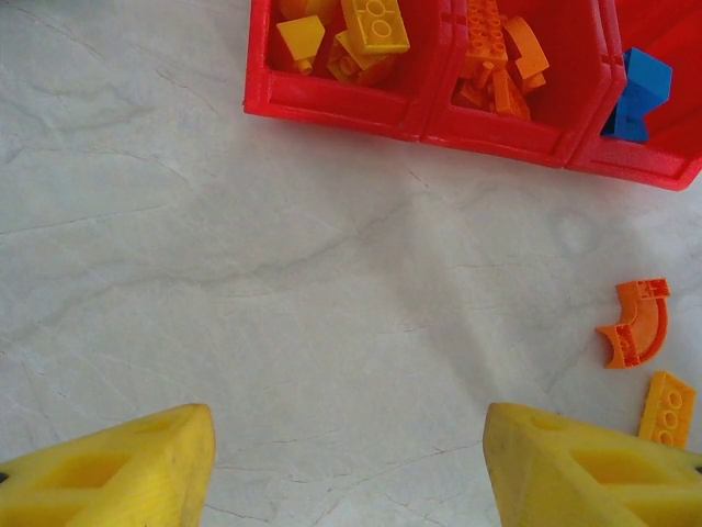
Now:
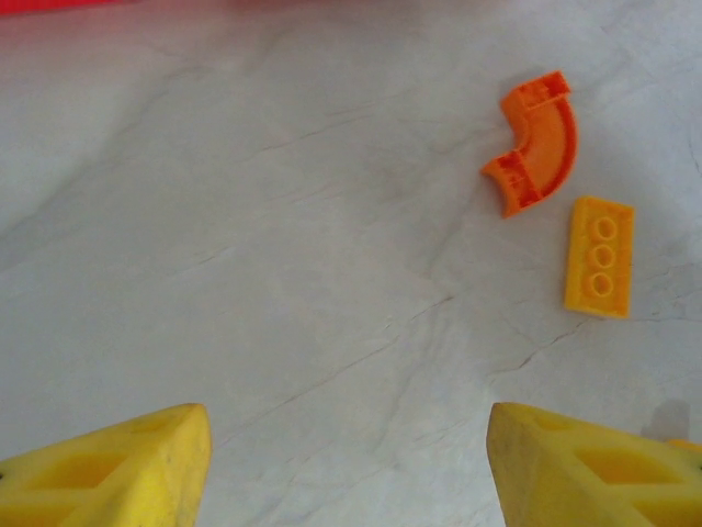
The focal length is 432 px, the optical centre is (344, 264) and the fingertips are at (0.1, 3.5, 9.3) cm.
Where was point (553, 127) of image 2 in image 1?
[652, 316]
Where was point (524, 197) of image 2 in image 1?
[628, 359]
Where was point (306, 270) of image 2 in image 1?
[471, 360]
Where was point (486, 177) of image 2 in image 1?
[599, 335]
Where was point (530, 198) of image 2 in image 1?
[631, 361]
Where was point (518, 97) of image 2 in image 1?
[636, 287]
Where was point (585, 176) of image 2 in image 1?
[663, 356]
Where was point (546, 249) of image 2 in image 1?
[629, 401]
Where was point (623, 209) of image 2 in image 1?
[689, 389]
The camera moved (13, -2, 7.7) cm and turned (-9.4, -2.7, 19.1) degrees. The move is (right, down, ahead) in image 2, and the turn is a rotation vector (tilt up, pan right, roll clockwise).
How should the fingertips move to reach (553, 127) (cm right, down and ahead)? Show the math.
Match in image 1: (652, 316)
Lens distortion: small
Corrected for the turn = (652, 316) rotated by (9.4, 2.7, -19.1) degrees = (676, 135)
Shift in x = 676 − 553 = 123 px
Pixels from centre = 676 − 344 = 332 px
Depth = (focal length × move right − pixels from centre × move ahead) ÷ shift = (432 × 13 − 332 × 7.7) ÷ 123 = (5616 − 2556.4) ÷ 123 = 3059.6 ÷ 123 = 24.9 cm
Right of the camera ≈ 12.2 cm
Down from the camera ≈ -8.0 cm
Offset = (right, down, depth) − fingertips = (12.2, -8.0, 24.9) − (0.1, 3.5, 9.3) = (12.1, -11.5, 15.6) cm
Is that point where the fingertips would close? no
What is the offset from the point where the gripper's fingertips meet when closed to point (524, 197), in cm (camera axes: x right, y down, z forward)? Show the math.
Match in image 1: (628, 359)
Lens distortion: small
Corrected for the turn = (628, 359) rotated by (9.4, 2.7, -19.1) degrees = (661, 186)
Shift in x = 661 − 524 = 137 px
Pixels from centre = 661 − 344 = 317 px
Depth = (focal length × move right − pixels from centre × move ahead) ÷ shift = (432 × 13 − 317 × 7.7) ÷ 137 = (5616 − 2440.9) ÷ 137 = 3175.1 ÷ 137 = 23.2 cm
Right of the camera = (x − centre x) × depth ÷ focal length = (524 − 344) × 23.2 ÷ 432 = 9.7 cm
Down from the camera = (y − centre y) × depth ÷ focal length = (197 − 264) × 23.2 ÷ 432 = -3.6 cm
Offset = (right, down, depth) − fingertips = (9.7, -3.6, 23.2) − (0.1, 3.5, 9.3) = (9.6, -7.1, 13.9) cm
Is that point where the fingertips would close? no
